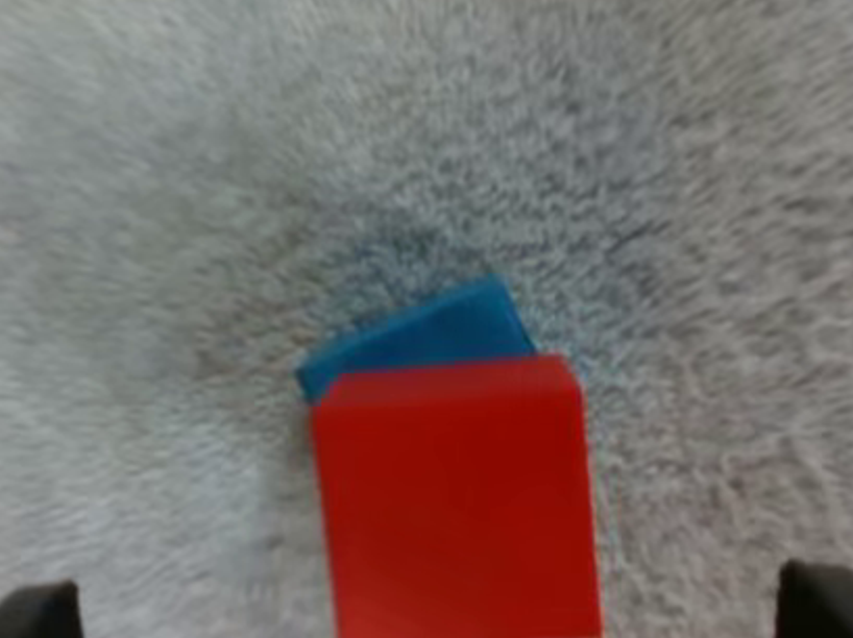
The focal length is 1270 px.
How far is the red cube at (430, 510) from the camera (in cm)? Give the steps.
Physical size: about 3.6 cm
Opposite edges: (326, 520), (588, 496)
Size in the image = sqrt((588 - 326)^2 + (520 - 496)^2) = 263 px
Distance = focal length * physical size / size in the image = 1270 * 3.6 / 263 = 17.4 cm
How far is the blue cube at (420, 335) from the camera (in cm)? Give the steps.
Physical size: about 3.5 cm
Opposite edges: (304, 361), (516, 314)
Size in the image = sqrt((516 - 304)^2 + (361 - 314)^2) = 217 px
Distance = focal length * physical size / size in the image = 1270 * 3.5 / 217 = 20.5 cm
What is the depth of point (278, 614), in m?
0.248
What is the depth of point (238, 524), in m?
0.246
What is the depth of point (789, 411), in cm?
23.8
